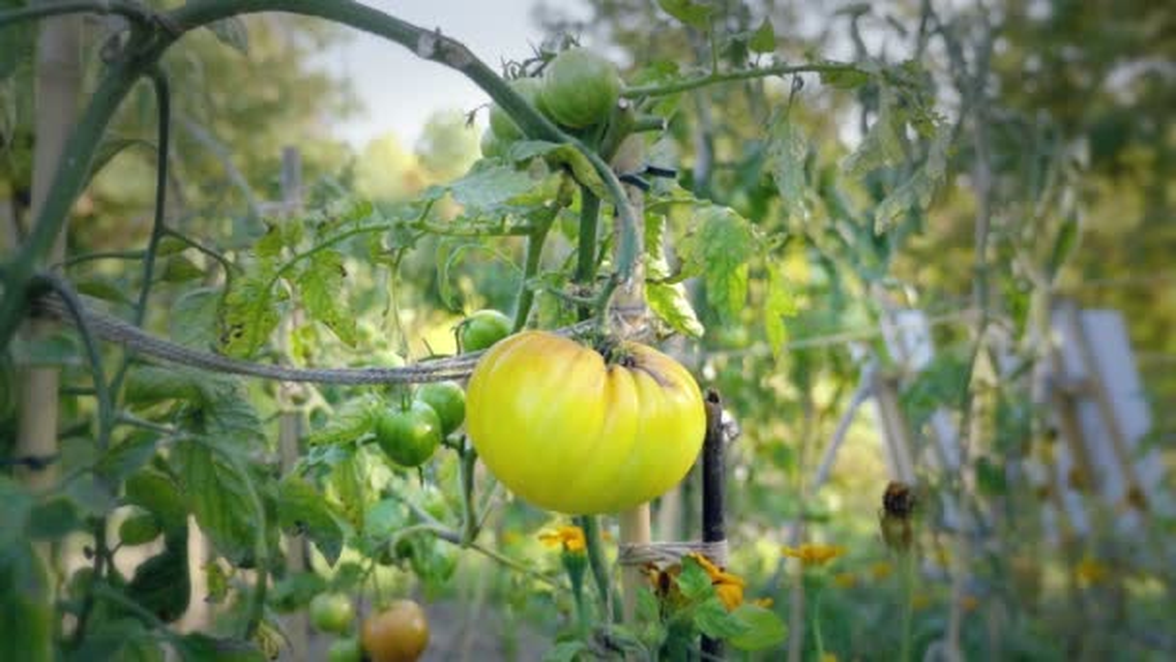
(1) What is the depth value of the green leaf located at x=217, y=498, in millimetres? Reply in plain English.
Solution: In camera coordinates, the green leaf located at x=217, y=498 has a depth of 734 millimetres.
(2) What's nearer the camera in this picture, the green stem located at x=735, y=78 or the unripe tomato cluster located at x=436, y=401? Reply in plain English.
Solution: Out of the green stem located at x=735, y=78 and the unripe tomato cluster located at x=436, y=401, closest to the camera is the green stem.
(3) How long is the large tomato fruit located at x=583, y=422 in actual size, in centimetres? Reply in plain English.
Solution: Lengthwise, the large tomato fruit located at x=583, y=422 comes in at around 10 centimetres.
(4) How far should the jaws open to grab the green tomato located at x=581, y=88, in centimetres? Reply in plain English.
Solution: For the green tomato located at x=581, y=88, the width is 4 centimetres.
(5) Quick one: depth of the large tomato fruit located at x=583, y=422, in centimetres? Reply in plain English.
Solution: Seen from the camera, the large tomato fruit located at x=583, y=422 lies at a depth of 67 centimetres.
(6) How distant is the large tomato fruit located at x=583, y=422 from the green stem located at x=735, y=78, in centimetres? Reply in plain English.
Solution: The large tomato fruit located at x=583, y=422 lies at a distance from the green stem located at x=735, y=78 of about 18 centimetres.
